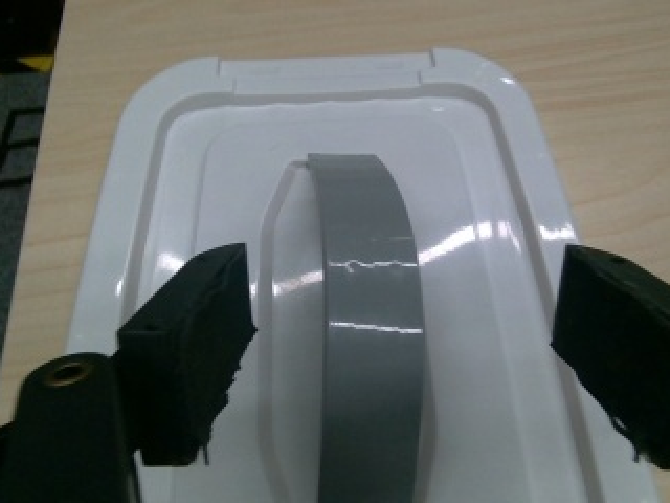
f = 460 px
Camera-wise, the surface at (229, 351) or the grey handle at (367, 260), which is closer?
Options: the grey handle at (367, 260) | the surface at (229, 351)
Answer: the surface at (229, 351)
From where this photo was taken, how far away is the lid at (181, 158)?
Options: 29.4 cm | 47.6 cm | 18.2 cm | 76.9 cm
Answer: 18.2 cm
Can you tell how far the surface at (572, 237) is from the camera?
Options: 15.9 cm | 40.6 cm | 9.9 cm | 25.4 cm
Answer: 15.9 cm
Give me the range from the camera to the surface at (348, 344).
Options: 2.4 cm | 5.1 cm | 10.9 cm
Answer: 10.9 cm
